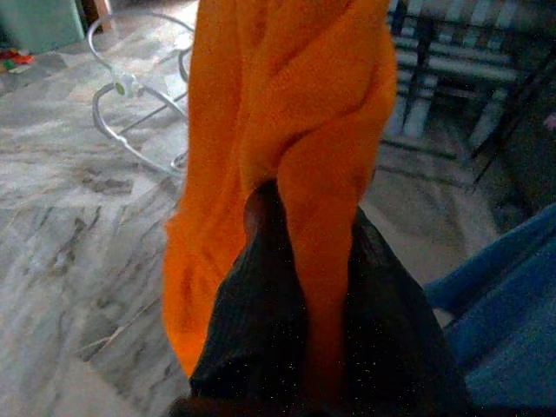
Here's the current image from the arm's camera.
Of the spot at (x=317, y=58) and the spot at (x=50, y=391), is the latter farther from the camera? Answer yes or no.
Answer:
yes
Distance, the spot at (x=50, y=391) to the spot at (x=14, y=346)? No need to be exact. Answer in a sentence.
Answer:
The actual distance between the spot at (x=50, y=391) and the spot at (x=14, y=346) is close to 15 centimeters.
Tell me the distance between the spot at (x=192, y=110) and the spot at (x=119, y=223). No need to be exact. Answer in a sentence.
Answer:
A string stretched from the spot at (x=192, y=110) to the spot at (x=119, y=223) would measure 101 centimeters.
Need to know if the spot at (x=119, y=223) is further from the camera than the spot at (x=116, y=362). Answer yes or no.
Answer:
yes
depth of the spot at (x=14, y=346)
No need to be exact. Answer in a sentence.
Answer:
The range from the camera to the spot at (x=14, y=346) is 78 centimeters.
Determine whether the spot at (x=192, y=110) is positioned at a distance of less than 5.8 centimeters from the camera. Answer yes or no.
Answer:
no
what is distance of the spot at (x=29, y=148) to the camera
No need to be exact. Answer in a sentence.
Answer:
The z-distance from the camera to the spot at (x=29, y=148) is 122 centimeters.
